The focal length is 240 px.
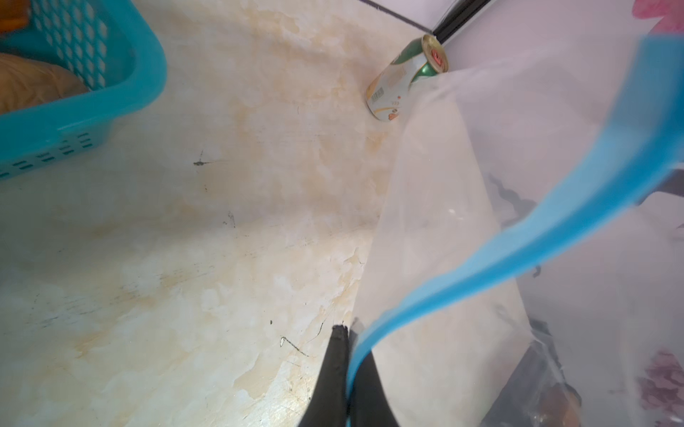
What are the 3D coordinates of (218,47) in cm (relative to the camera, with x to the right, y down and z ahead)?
(-14.3, -16.3, 26.7)

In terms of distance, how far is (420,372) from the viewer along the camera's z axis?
0.320m

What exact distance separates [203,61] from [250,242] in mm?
187

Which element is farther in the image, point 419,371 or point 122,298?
point 419,371

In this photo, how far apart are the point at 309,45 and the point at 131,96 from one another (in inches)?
11.15

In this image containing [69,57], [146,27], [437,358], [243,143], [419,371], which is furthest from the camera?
[437,358]

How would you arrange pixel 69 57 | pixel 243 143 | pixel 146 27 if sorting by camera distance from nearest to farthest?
pixel 146 27 < pixel 69 57 < pixel 243 143

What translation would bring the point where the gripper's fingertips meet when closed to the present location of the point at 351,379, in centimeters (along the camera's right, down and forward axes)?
(0.2, -0.5, -2.8)

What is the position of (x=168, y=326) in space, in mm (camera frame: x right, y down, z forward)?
(-140, 91, 189)

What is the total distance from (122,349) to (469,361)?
435 mm

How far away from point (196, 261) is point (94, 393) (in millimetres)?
94

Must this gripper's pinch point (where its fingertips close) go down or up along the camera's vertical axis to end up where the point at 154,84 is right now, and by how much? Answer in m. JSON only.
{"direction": "up", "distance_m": 0.112}

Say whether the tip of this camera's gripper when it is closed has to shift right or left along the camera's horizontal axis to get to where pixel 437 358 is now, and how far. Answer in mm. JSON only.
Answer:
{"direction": "right", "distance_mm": 133}

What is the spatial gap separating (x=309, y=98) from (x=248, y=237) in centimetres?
19.2

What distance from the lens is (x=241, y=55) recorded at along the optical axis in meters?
0.280

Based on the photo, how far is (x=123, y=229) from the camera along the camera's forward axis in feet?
0.612

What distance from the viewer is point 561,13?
1.549ft

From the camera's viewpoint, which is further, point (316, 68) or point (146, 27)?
point (316, 68)

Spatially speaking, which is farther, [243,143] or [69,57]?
[243,143]

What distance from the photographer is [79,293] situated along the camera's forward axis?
166 mm

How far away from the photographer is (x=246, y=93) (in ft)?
0.898

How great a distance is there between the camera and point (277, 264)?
9.77 inches

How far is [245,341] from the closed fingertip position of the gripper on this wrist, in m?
0.165

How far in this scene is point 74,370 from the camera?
0.517 ft

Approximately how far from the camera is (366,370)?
6.9 centimetres

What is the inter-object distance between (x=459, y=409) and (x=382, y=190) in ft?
1.031

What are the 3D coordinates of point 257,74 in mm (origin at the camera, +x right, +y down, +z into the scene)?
(-107, -145, 287)
